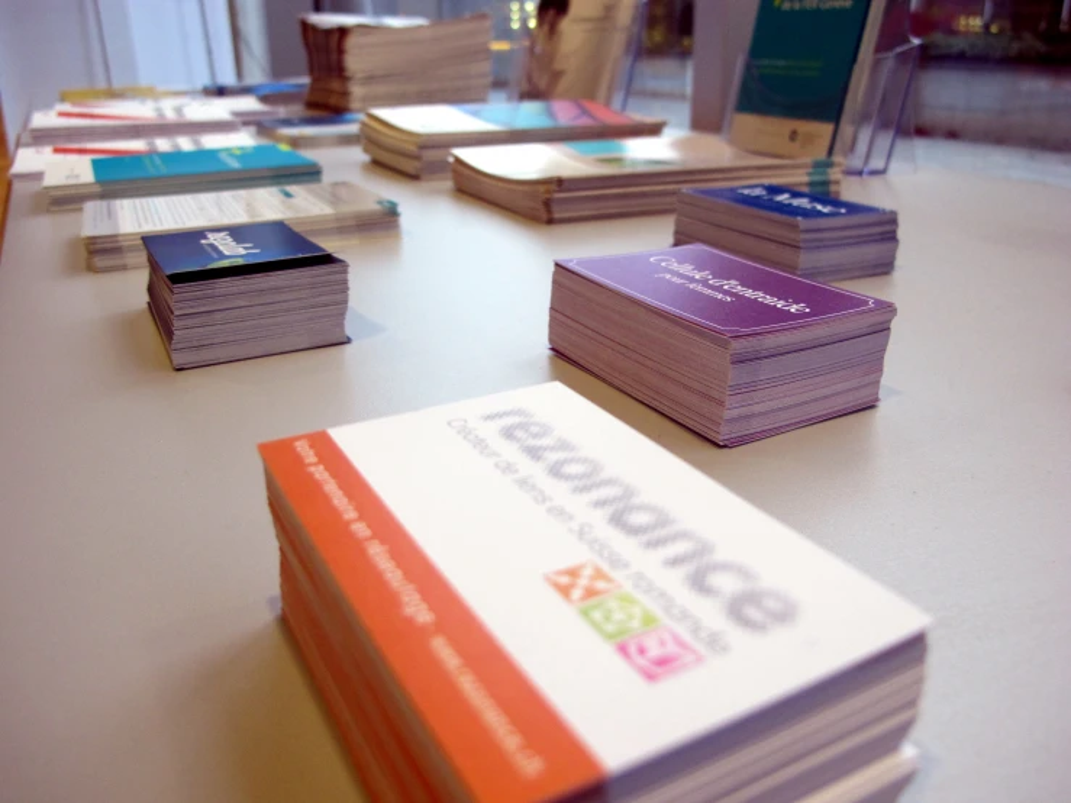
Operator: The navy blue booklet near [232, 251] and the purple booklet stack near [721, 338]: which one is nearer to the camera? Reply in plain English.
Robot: The purple booklet stack is in front.
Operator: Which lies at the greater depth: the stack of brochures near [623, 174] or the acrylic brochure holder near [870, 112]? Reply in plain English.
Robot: The acrylic brochure holder is further.
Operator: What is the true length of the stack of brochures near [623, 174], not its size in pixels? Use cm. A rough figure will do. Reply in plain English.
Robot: Around 19 centimeters, longest side.
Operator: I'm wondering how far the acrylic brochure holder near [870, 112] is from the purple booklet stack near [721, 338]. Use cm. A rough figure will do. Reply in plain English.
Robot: roughly 43 centimeters
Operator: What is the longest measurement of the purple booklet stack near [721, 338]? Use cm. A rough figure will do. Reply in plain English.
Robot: close to 10 centimeters
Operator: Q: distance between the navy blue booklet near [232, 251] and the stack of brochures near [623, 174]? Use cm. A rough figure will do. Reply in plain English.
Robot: 24 centimeters or so.
